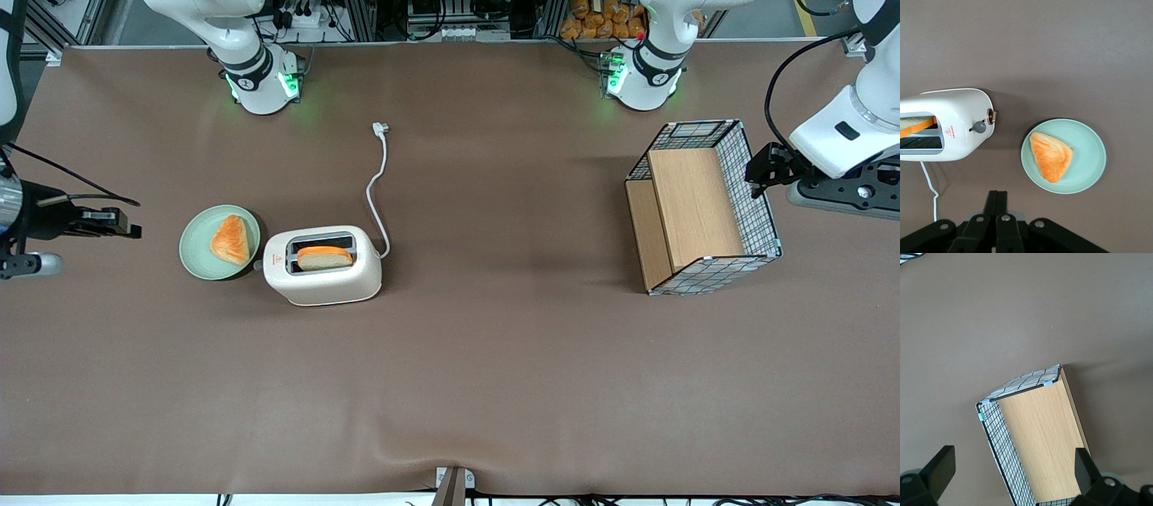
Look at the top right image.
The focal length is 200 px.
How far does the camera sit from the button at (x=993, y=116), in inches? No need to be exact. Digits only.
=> 19
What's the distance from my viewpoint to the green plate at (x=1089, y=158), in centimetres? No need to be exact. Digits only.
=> 49
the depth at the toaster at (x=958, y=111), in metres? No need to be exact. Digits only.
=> 0.37
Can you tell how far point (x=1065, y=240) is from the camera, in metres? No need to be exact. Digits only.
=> 0.09
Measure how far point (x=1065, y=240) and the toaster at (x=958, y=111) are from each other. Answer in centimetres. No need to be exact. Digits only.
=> 32
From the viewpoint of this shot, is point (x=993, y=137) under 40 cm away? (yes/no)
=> no
